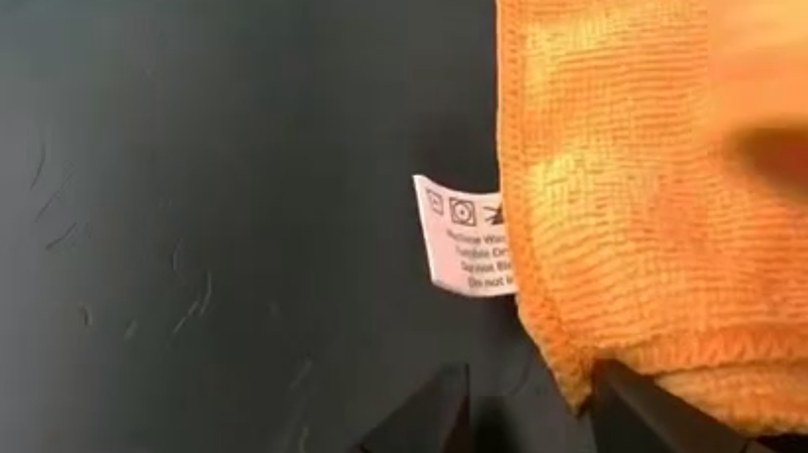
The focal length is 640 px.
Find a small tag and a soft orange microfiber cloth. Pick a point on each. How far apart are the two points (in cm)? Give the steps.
Small tag: at (464, 225), depth ≈ 12.5 cm
Soft orange microfiber cloth: at (700, 20), depth ≈ 13.1 cm
Offset in the image plane ≈ 6.5 cm
Depth offset = 13.1 - 12.5 = 0.6 cm
Straight-line distance = √(offset in the image plane² + depth offset²) = √(6.5² + 0.6²) = 6.5 cm
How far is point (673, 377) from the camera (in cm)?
10.2
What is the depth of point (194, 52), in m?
0.18
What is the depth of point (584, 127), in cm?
12.5
